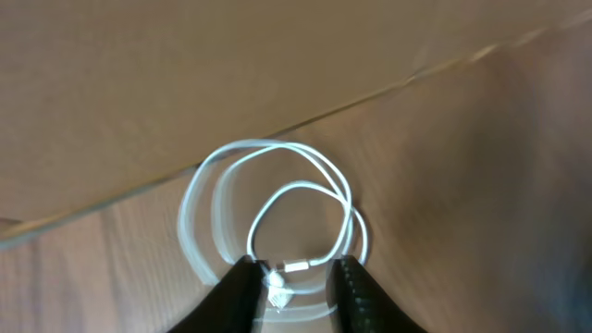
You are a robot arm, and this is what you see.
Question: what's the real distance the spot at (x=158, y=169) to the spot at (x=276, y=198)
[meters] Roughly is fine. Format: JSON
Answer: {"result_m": 0.11}

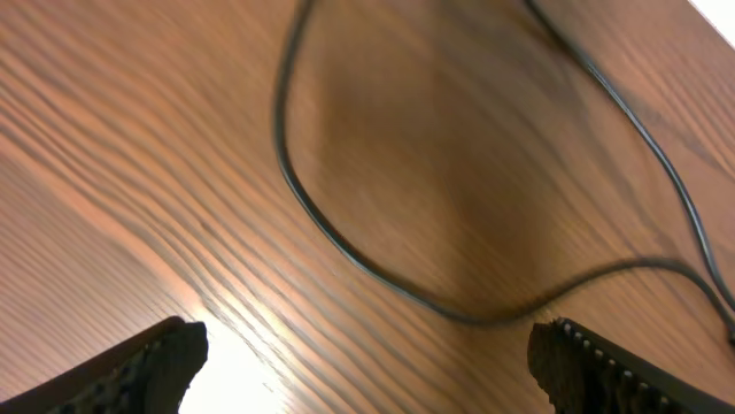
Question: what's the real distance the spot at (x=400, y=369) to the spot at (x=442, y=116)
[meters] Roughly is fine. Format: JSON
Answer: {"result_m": 0.16}

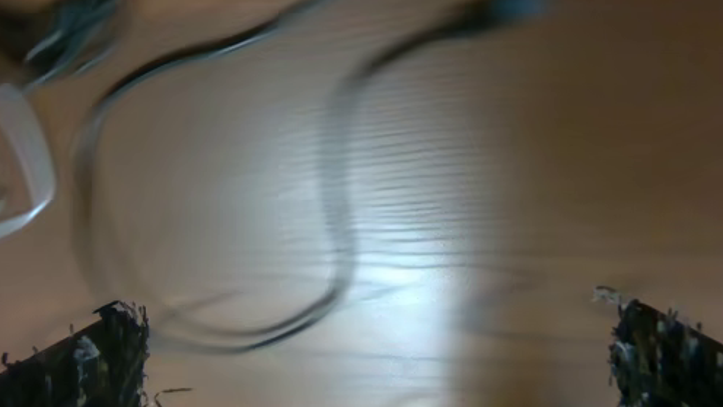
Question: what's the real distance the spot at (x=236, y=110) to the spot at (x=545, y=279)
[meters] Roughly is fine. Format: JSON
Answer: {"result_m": 0.21}

